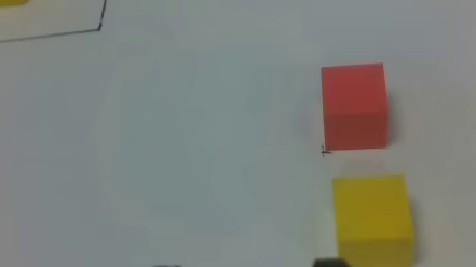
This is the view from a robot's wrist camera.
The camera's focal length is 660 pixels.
**Which side border of the image, right or left, has more space between it and the yellow cube at (x=376, y=236)?**
left

**Would nudging the camera rightward bring the yellow cube at (x=376, y=236) closer to the middle of the view?**
yes

**A scanner reads this picture one horizontal line at a time, beginning with the top line. Which of the red block at (x=354, y=90) or the yellow cube at (x=376, y=236) does it reach first?**
the red block

